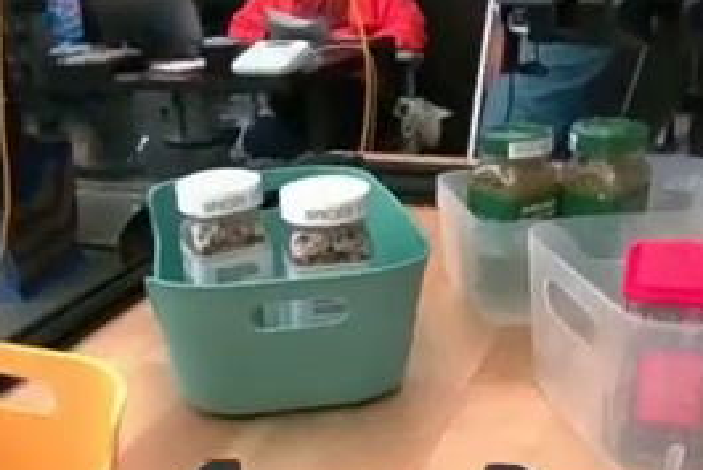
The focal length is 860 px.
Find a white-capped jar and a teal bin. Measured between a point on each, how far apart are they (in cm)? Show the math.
White-capped jar: pixel (322, 200), depth ≈ 41.2 cm
Teal bin: pixel (258, 367), depth ≈ 42.0 cm
Offset in the image plane ≈ 8.6 cm
Depth offset = 42.0 − 41.2 = 0.8 cm
Straight-line distance = √(offset in the image plane² + depth offset²) = √(8.6² + 0.8²) = 8.6 cm
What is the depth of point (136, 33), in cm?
230.2
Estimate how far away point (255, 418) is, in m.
0.45
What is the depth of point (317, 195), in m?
0.42
